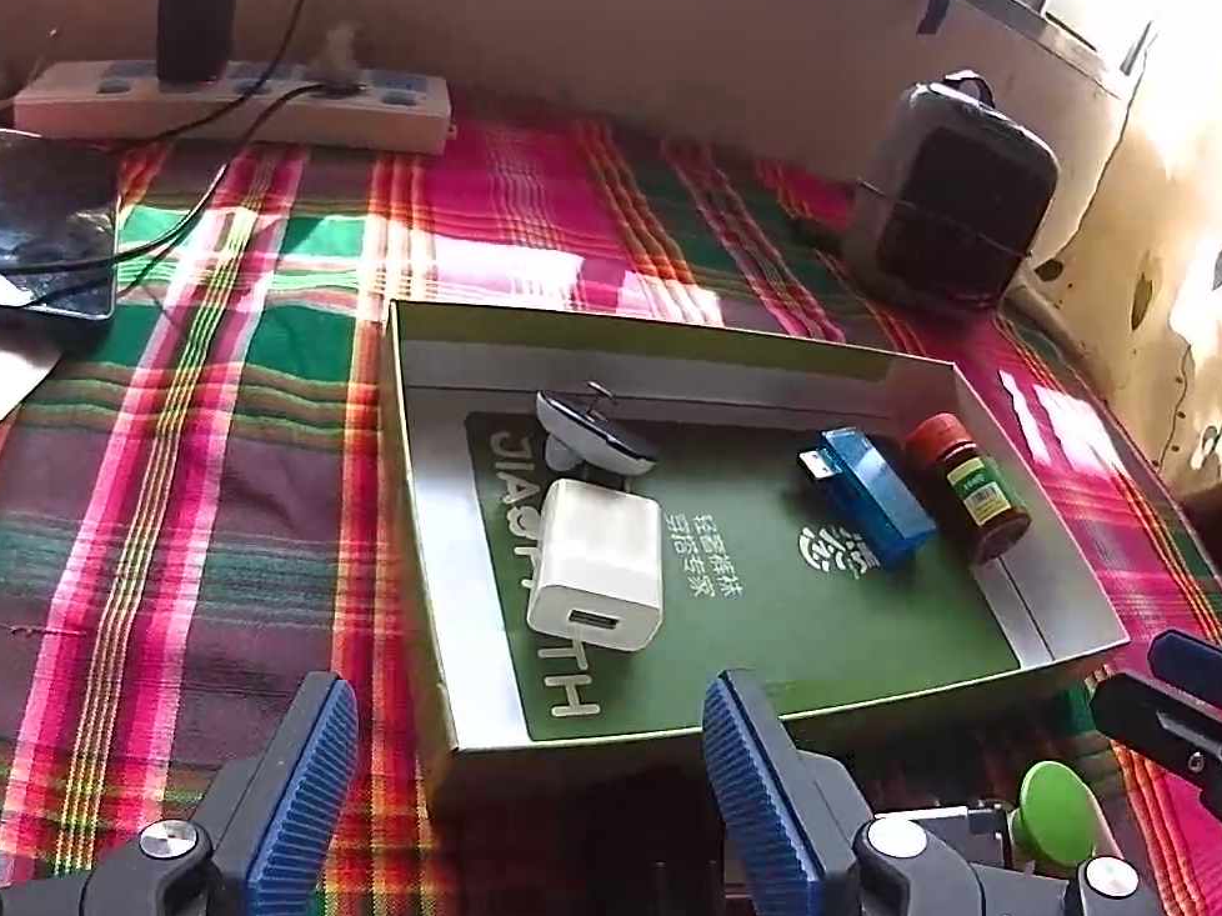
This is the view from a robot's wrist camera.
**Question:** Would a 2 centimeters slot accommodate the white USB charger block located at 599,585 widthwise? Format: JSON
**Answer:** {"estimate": false}

